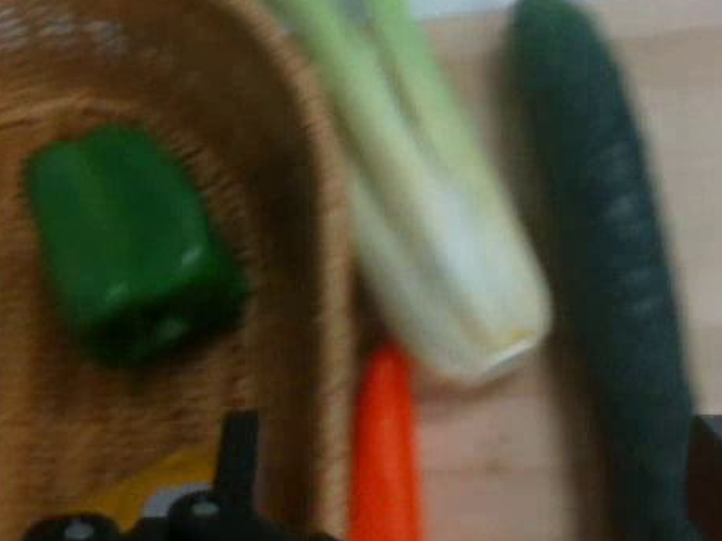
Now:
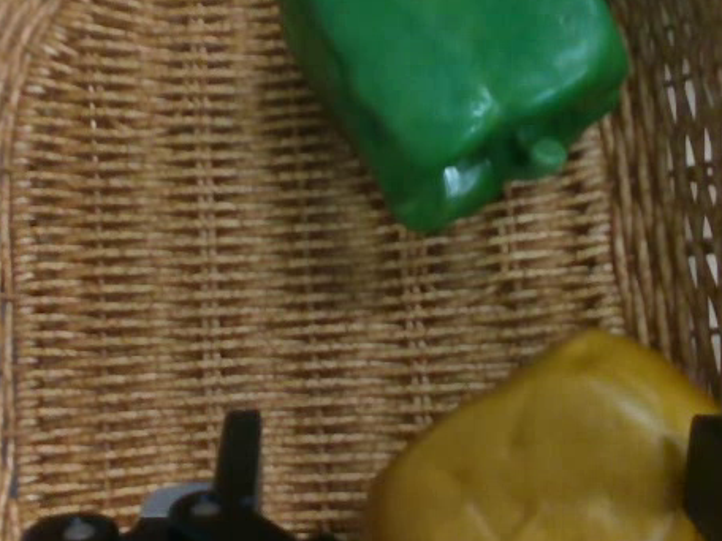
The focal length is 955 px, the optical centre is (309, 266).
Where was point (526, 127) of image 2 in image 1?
[151, 309]
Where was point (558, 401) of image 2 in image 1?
[143, 494]
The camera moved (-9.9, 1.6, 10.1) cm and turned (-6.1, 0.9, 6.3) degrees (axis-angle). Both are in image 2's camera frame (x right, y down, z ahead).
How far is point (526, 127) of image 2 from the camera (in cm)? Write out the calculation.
Same point in image 1: (151, 309)
Lens distortion: small
Corrected for the turn = (151, 309) rotated by (6.1, -0.9, -6.3) degrees = (136, 225)
Parallax in x = 136 - 526 = -390 px
Pixels from centre = 136 - 309 = -173 px
Depth = (focal length * move right - pixels from centre * move ahead) / parallax = (955 * (-9.9) - (-173) * 10.1) / (-390) = (-9454.5 - (-1747.3)) / (-390) = -7707.2 / (-390) = 19.8 cm
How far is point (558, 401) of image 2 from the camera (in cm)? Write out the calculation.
Same point in image 1: (143, 494)
Lens distortion: small
Corrected for the turn = (143, 494) rotated by (6.1, -0.9, -6.3) degrees = (151, 407)
Parallax in x = 151 - 558 = -407 px
Pixels from centre = 151 - 309 = -158 px
Depth = (focal length * move right - pixels from centre * move ahead) / parallax = (955 * (-9.9) - (-158) * 10.1) / (-407) = (-9454.5 - (-1595.8)) / (-407) = -7858.7 / (-407) = 19.3 cm
